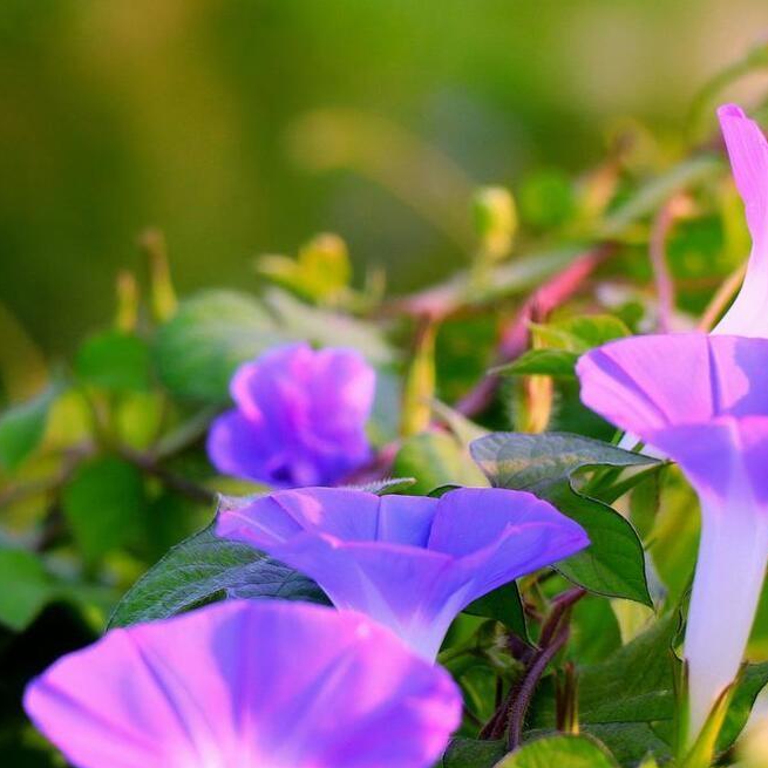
Quick check: how far is the flower trumpet tube near column 733, row 457 from the flower petal near column 244, row 711 in cm?
About 8.1cm
What's the depth of the flower petal near column 244, row 711 in this frame in cm?
About 29.4cm
